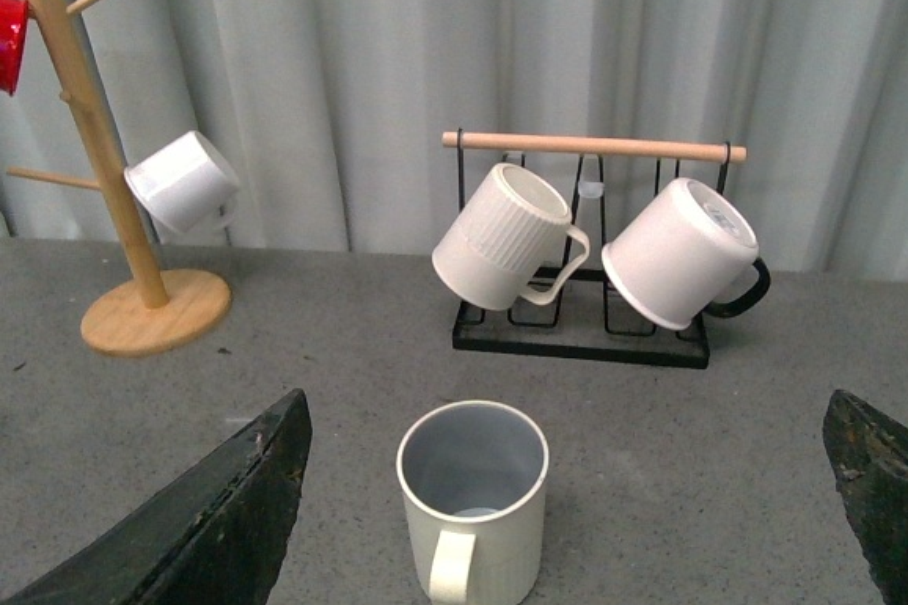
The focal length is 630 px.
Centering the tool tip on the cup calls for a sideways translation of 2.9 cm left.
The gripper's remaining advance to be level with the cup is 20.3 cm.
